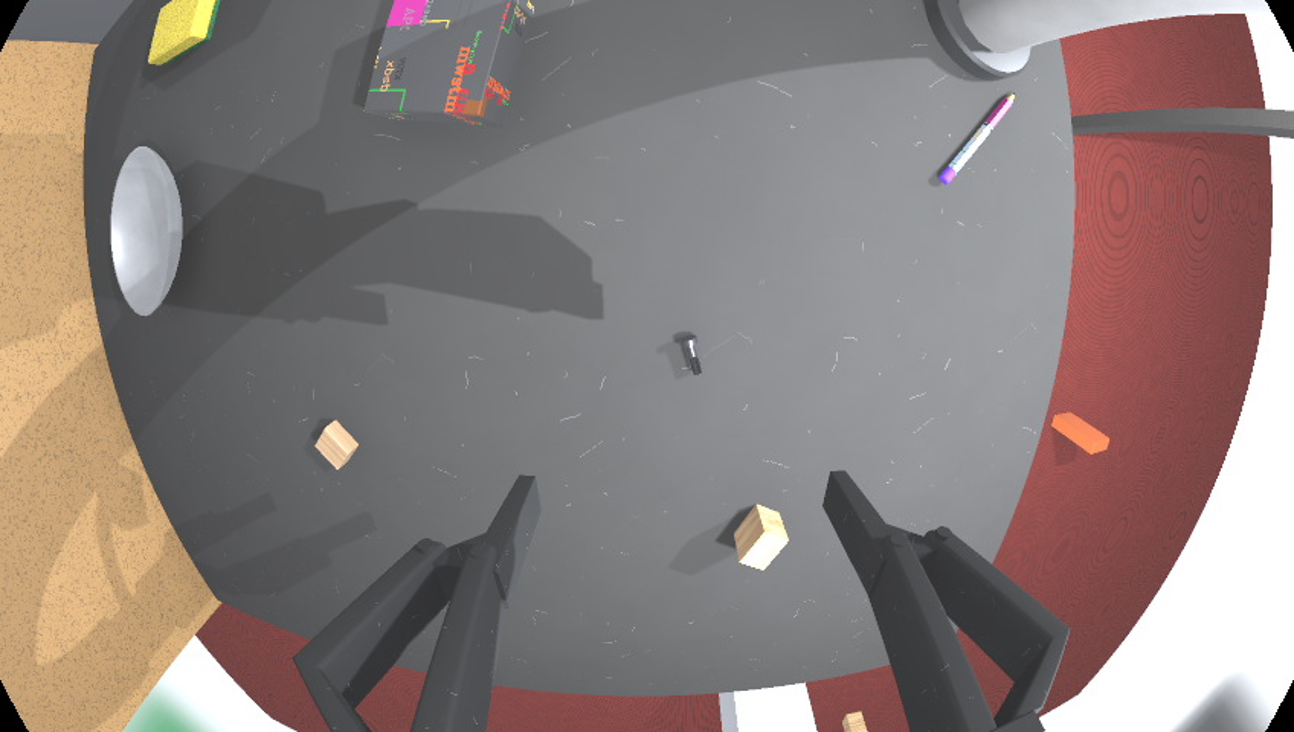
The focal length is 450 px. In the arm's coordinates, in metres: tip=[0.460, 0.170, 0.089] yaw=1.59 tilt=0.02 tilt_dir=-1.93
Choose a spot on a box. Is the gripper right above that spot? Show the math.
Box: at (449, 60)
Going straight down, the gripper lands at: (672, 350)
Offset right in the picture: about -0.121 m
Offset up in the picture: about 0.180 m
Picture right, in the arm's axes = (cos(yaw), sin(yaw)) = (cos(1.59), sin(1.59)) = (-0.019, 1.000)
Picture up, in the arm's axes = (-sin(yaw), cos(yaw)) = (-1.000, -0.019)
Move = offset right * picture right + offset up * picture up = -0.121 * (-0.019, 1.000) + 0.180 * (-1.000, -0.019) = (-0.178, -0.124) m
New position = tip + move = (0.460, 0.170) + (-0.178, -0.124) = (0.282, 0.046) m
Length of the move = sqrt((-0.178)^2 + (-0.124)^2) = 0.217 m
Lined up (within 0.02 m)? 0.217 >= 0.02, so no
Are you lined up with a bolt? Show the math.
Bolt: at (692, 353)
Going straight down, the gripper lands at: (672, 350)
Offset right in the picture: about 0.012 m
Offset up in the picture: about 0.001 m
Picture right, in the arm's axes = (cos(yaw), sin(yaw)) = (cos(1.59), sin(1.59)) = (-0.019, 1.000)
Picture up, in the arm's axes = (-sin(yaw), cos(yaw)) = (-1.000, -0.019)
Move = offset right * picture right + offset up * picture up = 0.012 * (-0.019, 1.000) + 0.001 * (-1.000, -0.019) = (-0.001, 0.012) m
New position = tip + move = (0.460, 0.170) + (-0.001, 0.012) = (0.459, 0.182) m
Length of the move = sqrt((-0.001)^2 + 0.012^2) = 0.012 m
Lined up (within 0.02 m)? 0.012 < 0.02, so yes
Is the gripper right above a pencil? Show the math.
Pencil: at (975, 141)
Going straight down, the gripper lands at: (672, 350)
Offset right in the picture: about 0.208 m
Offset up in the picture: about 0.152 m
Picture right, in the arm's axes = (cos(yaw), sin(yaw)) = (cos(1.59), sin(1.59)) = (-0.019, 1.000)
Picture up, in the arm's axes = (-sin(yaw), cos(yaw)) = (-1.000, -0.019)
Move = offset right * picture right + offset up * picture up = 0.208 * (-0.019, 1.000) + 0.152 * (-1.000, -0.019) = (-0.156, 0.205) m
New position = tip + move = (0.460, 0.170) + (-0.156, 0.205) = (0.304, 0.375) m
Length of the move = sqrt((-0.156)^2 + 0.205^2) = 0.258 m
Lined up (within 0.02 m)? 0.258 >= 0.02, so no
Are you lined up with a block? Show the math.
Block: at (760, 537)
Going straight down, the gripper lands at: (672, 350)
Offset right in the picture: about 0.063 m
Offset up in the picture: about -0.126 m
Picture right, in the arm's axes = (cos(yaw), sin(yaw)) = (cos(1.59), sin(1.59)) = (-0.019, 1.000)
Picture up, in the arm's axes = (-sin(yaw), cos(yaw)) = (-1.000, -0.019)
Move = offset right * picture right + offset up * picture up = 0.063 * (-0.019, 1.000) + (-0.126) * (-1.000, -0.019) = (0.125, 0.065) m
New position = tip + move = (0.460, 0.170) + (0.125, 0.065) = (0.585, 0.235) m
Length of the move = sqrt(0.125^2 + 0.065^2) = 0.141 m
Lined up (within 0.02 m)? 0.141 >= 0.02, so no
